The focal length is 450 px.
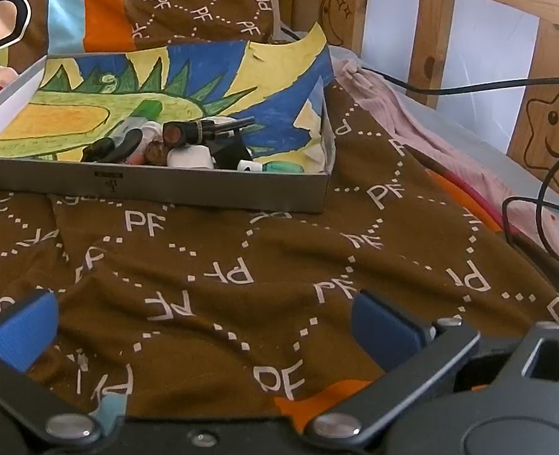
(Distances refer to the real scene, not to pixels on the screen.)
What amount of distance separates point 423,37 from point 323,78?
19.4cm

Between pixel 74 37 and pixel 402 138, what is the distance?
18.79 inches

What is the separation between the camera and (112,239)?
29.0cm

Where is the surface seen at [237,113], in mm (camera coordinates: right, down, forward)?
(-42, -117, 453)

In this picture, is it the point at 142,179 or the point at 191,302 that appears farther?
the point at 142,179

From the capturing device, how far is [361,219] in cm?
33.9

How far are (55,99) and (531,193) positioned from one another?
1.749ft

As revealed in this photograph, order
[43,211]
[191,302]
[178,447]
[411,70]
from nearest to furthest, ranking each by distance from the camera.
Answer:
[178,447], [191,302], [43,211], [411,70]

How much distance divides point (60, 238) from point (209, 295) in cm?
12.4

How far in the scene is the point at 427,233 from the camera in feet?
1.027

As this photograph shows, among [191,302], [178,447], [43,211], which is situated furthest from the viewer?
[43,211]

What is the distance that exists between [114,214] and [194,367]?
0.489 feet

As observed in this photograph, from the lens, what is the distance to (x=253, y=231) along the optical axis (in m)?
0.315

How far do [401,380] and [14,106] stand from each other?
518 millimetres

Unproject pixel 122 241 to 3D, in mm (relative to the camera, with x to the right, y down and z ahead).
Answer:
(-105, 10, 291)

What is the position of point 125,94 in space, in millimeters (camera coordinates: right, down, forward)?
(-178, -155, 487)

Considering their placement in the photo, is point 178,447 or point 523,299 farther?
point 523,299

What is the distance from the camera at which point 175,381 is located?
0.211 metres

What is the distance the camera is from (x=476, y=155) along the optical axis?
17.02 inches

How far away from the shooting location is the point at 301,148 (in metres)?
0.408

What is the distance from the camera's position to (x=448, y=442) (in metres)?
0.055

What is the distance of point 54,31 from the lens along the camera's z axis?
0.563 metres
